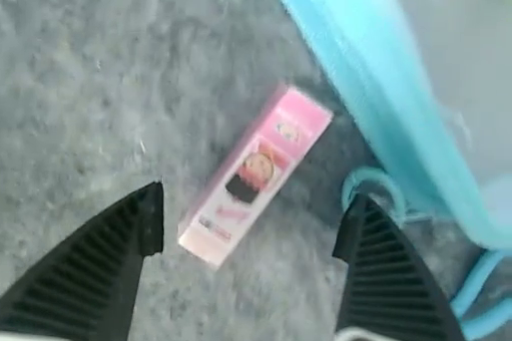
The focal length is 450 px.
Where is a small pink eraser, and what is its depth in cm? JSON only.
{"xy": [290, 123], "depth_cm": 13.5}
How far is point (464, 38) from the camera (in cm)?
14.1
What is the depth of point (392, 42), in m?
0.129
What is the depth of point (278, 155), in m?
0.137
